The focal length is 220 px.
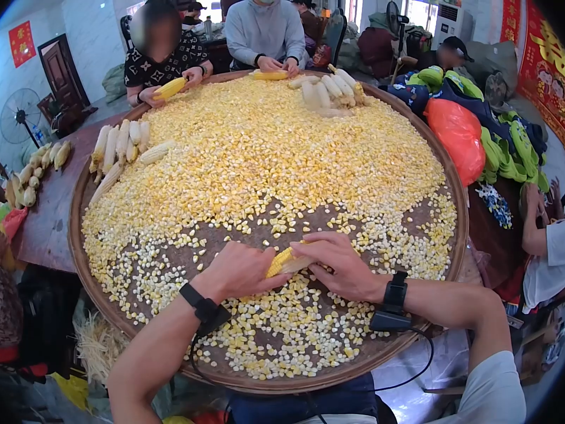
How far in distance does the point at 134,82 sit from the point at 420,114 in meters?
1.322

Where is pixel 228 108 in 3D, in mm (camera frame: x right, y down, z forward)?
(-177, -344, 651)

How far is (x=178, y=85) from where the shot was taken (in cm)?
68.1

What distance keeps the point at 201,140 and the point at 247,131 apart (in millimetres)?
129

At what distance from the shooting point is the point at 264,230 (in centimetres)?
45.3

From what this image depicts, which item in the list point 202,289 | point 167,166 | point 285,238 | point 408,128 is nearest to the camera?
point 202,289

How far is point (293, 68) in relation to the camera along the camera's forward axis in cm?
82.7

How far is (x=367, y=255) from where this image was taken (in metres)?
0.434

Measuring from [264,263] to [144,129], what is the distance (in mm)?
648

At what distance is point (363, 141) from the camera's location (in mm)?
581

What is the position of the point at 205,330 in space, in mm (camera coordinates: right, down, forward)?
(-129, 203, 313)

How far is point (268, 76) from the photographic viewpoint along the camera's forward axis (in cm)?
82.8

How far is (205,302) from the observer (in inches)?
11.44

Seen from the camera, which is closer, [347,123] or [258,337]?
[258,337]

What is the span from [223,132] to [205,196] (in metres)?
0.187

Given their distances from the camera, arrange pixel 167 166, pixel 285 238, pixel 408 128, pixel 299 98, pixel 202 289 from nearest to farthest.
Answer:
pixel 202 289 → pixel 285 238 → pixel 167 166 → pixel 408 128 → pixel 299 98

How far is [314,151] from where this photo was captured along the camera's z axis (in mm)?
535

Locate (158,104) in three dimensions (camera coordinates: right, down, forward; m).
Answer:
(-0.507, -0.442, 0.708)

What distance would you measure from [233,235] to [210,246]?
0.181 feet

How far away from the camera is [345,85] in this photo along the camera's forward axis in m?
0.658

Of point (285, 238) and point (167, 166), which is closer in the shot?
point (285, 238)

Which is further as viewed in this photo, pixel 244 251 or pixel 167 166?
pixel 167 166

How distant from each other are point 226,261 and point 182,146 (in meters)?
0.371
